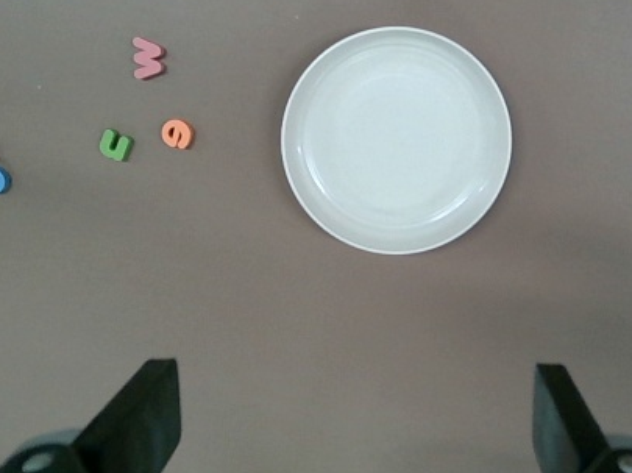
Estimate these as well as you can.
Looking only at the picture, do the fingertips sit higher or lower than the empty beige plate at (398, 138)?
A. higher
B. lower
B.
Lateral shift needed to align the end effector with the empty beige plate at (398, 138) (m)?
right 0.012m
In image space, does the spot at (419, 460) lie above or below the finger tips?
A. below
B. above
A.
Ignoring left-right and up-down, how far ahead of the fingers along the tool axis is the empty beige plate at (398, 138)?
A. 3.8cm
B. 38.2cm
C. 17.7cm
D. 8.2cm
B.
